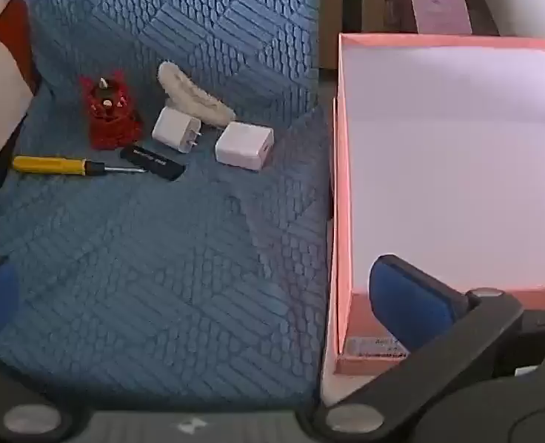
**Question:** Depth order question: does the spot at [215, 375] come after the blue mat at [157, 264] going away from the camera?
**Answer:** no

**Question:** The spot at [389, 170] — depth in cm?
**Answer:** 61.4 cm

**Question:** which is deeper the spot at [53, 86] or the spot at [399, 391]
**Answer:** the spot at [53, 86]

